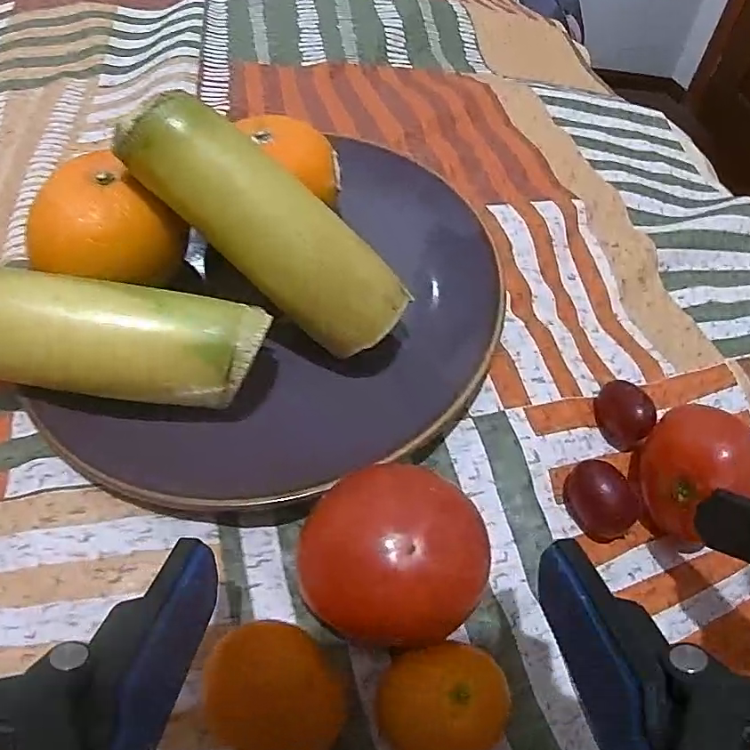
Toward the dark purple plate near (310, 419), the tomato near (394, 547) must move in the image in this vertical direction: up.
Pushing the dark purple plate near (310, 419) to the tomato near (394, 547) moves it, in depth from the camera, closer
